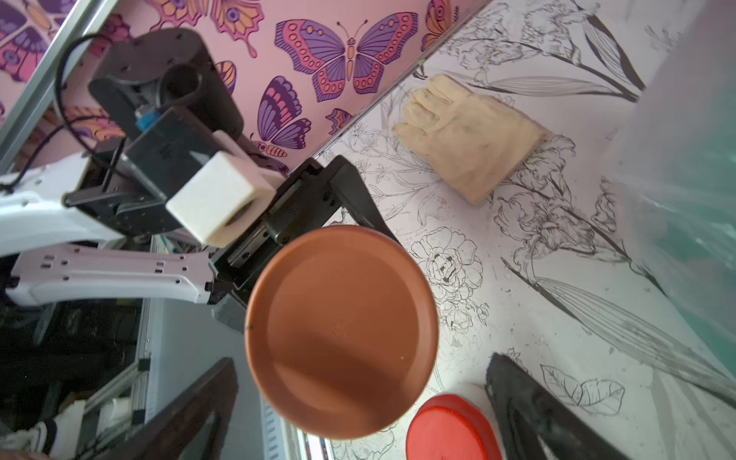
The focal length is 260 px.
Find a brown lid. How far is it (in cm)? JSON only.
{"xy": [341, 320], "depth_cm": 10.8}
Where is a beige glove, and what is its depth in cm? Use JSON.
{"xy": [469, 135], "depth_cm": 41.1}
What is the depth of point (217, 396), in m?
0.09
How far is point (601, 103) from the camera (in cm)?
33.9
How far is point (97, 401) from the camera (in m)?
0.72
